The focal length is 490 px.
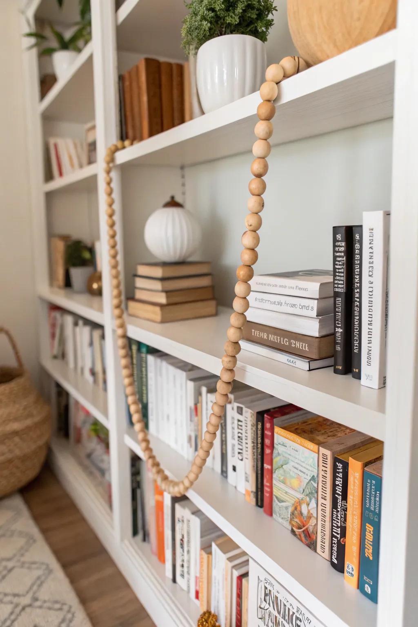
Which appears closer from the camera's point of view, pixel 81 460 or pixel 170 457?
pixel 170 457

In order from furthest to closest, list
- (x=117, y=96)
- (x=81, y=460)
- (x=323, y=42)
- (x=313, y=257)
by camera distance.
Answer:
(x=81, y=460), (x=117, y=96), (x=313, y=257), (x=323, y=42)

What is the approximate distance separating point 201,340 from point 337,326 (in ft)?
1.25

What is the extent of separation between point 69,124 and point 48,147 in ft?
0.59

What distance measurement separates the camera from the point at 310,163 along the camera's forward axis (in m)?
1.10

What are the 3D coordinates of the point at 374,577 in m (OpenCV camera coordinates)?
(0.24, 0.38, 0.71)

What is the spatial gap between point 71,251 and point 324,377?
1497 mm

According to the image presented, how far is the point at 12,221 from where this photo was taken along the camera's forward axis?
2.15 m

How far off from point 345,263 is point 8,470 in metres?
1.59

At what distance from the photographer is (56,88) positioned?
67.9 inches

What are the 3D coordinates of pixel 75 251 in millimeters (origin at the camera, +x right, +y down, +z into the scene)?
(-546, -254, 2004)

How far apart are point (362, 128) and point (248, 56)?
269mm

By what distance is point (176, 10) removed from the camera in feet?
3.88

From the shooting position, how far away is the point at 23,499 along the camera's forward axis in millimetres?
1930

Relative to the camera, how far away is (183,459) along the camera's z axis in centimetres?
124

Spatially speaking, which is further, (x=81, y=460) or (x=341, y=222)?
(x=81, y=460)

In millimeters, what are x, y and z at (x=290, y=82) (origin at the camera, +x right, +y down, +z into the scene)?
(114, -324, 687)

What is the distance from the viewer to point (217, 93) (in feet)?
2.92

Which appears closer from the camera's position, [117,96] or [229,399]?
[229,399]

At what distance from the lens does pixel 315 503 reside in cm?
83

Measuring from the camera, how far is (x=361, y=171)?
3.24ft

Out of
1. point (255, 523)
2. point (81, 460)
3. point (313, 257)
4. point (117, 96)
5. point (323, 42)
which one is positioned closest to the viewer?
point (323, 42)

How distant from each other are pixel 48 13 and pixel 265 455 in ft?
6.55
